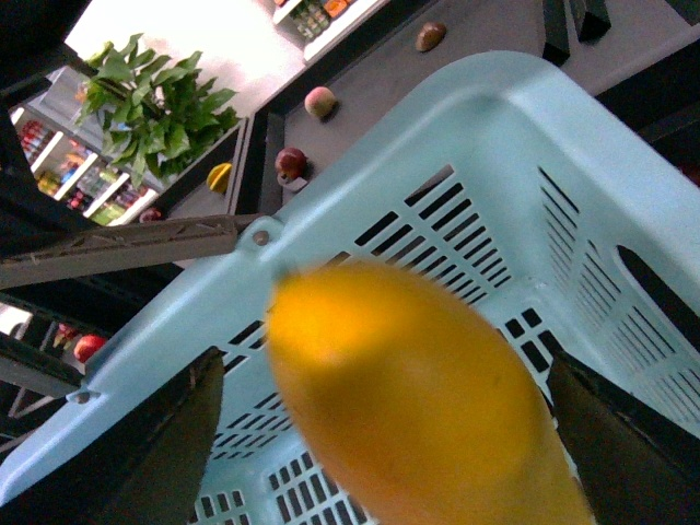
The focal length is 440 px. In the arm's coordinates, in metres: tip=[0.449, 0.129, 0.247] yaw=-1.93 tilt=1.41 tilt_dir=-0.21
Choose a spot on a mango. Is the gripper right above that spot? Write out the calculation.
Mango: at (405, 383)
Spot straight below the gripper: (384, 365)
Offset right in the image ≈ 0.005 m
Offset up in the image ≈ -0.007 m
Image right, in the arm's axes = (cos(yaw), sin(yaw)) = (cos(-1.93), sin(-1.93)) = (-0.352, -0.936)
Image up, in the arm's axes = (-sin(yaw), cos(yaw)) = (0.936, -0.352)
Move = offset right × image right + offset up × image up = 0.005 × (-0.352, -0.936) + (-0.007) × (0.936, -0.352) = (-0.008, -0.002) m
Goal = tip + move = (0.449, 0.129) + (-0.008, -0.002) = (0.441, 0.127) m
Length of the move = √((-0.008)² + (-0.002)²) = 0.008 m
Lined up (within 0.02 m)? 0.008 < 0.02, so yes
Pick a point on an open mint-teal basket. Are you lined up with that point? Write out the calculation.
Open mint-teal basket: at (514, 143)
Spot straight below the gripper: (384, 365)
Offset right in the image ≈ 0.045 m
Offset up in the image ≈ 0.101 m
Image right, in the arm's axes = (cos(yaw), sin(yaw)) = (cos(-1.93), sin(-1.93)) = (-0.352, -0.936)
Image up, in the arm's axes = (-sin(yaw), cos(yaw)) = (0.936, -0.352)
Move = offset right × image right + offset up × image up = 0.045 × (-0.352, -0.936) + 0.101 × (0.936, -0.352) = (0.079, -0.078) m
Goal = tip + move = (0.449, 0.129) + (0.079, -0.078) = (0.528, 0.051) m
Length of the move = √(0.079² + (-0.078)²) = 0.111 m
Lined up (within 0.02 m)? 0.111 ≥ 0.02, so no
